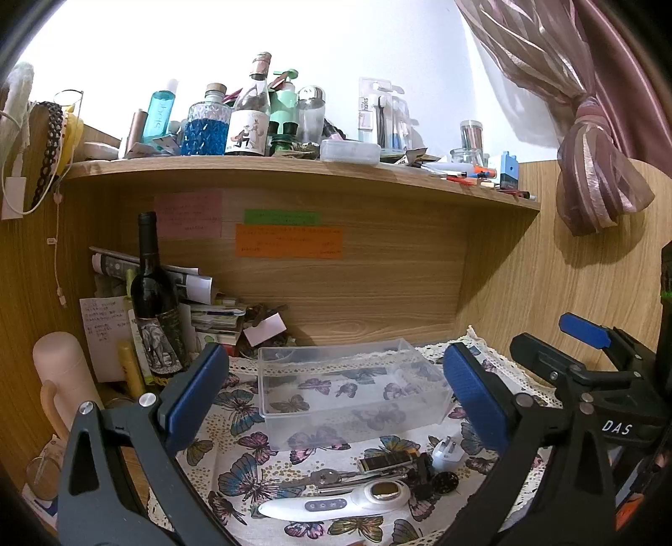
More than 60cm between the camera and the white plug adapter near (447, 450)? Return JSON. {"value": false}
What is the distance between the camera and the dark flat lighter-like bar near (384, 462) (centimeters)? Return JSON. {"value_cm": 24.4}
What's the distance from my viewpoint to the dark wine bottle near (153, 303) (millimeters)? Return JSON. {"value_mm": 270}
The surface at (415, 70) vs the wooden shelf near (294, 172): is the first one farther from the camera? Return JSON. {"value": true}
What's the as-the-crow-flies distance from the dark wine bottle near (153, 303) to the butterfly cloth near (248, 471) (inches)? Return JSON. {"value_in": 9.4}
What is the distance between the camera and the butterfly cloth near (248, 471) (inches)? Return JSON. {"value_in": 8.7}
